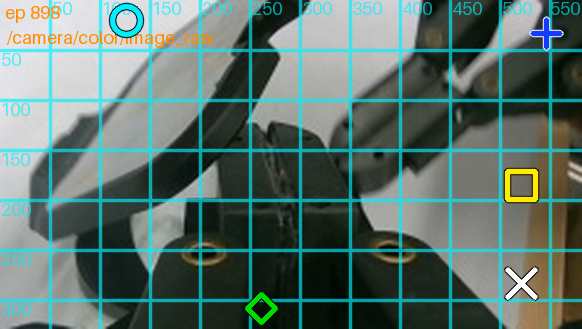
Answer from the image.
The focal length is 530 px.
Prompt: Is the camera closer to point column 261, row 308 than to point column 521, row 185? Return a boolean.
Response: true

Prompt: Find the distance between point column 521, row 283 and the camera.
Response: 28 centimeters

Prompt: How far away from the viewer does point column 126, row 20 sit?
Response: 30 centimeters

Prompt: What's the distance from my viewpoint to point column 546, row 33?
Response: 16 centimeters

